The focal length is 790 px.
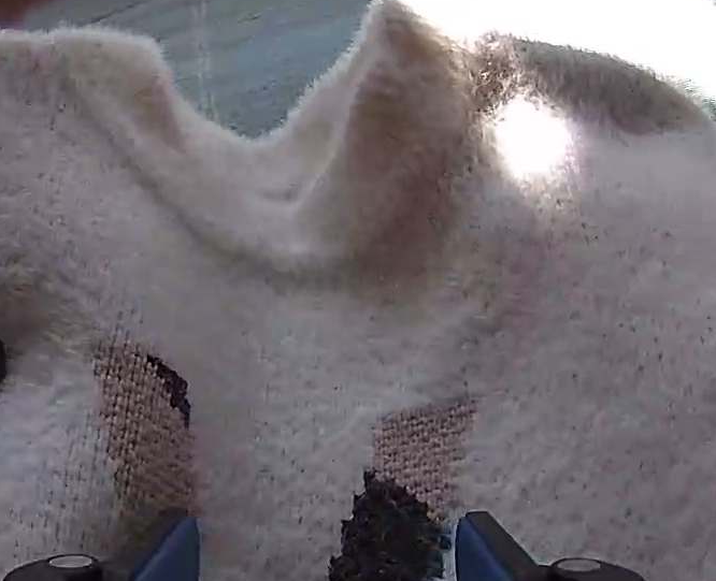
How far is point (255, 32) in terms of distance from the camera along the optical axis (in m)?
0.379

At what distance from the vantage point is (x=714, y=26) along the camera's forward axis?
312 millimetres

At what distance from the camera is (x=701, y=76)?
0.294 m

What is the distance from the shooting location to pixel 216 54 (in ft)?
1.229

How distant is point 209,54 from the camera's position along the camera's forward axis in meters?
0.378

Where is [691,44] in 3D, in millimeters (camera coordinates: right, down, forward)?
(141, -105, 308)

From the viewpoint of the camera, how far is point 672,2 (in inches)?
12.90

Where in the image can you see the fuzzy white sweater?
(574,337)

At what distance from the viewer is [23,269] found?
19.3 cm

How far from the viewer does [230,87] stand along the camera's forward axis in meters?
0.354
